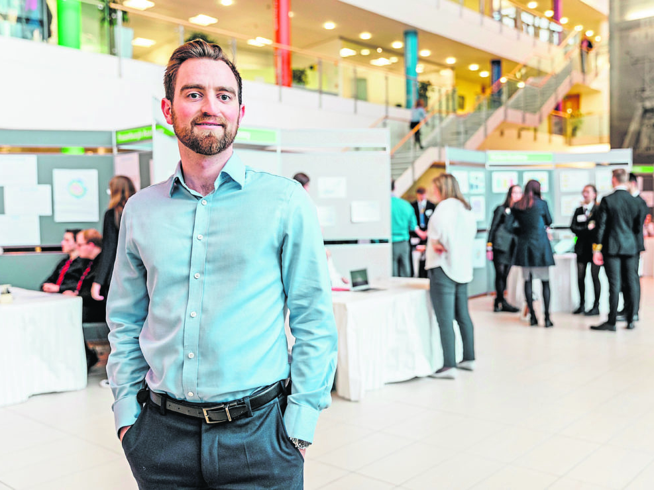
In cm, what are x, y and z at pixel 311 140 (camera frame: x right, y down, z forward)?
(-17, -120, 710)

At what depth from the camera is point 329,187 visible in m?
7.14

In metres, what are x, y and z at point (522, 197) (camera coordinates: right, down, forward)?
(2.17, -0.53, 6.92)

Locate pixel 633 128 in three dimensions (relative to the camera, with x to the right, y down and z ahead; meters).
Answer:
(6.09, -2.32, 12.35)

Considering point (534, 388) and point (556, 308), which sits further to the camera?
point (556, 308)

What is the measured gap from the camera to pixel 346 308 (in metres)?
4.30

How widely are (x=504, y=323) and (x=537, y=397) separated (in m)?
2.90

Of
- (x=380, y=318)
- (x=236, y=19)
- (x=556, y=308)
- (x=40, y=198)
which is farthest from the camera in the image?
(x=236, y=19)

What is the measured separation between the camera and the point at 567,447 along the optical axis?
3445 mm

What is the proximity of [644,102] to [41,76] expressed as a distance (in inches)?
422

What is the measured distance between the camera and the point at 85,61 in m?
8.41

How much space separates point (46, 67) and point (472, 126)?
8.84 metres

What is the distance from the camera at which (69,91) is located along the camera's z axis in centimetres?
824

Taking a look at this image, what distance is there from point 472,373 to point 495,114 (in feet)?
34.4

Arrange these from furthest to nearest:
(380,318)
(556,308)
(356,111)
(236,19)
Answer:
(236,19) > (356,111) > (556,308) > (380,318)

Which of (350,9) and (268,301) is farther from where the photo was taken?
(350,9)

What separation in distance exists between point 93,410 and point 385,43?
1523 centimetres

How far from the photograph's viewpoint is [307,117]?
11820 mm

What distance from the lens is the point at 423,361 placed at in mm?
4966

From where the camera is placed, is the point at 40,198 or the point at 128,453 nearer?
the point at 128,453

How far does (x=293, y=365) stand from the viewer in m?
1.49

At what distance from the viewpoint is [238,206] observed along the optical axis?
147cm

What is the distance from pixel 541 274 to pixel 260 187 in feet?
19.3
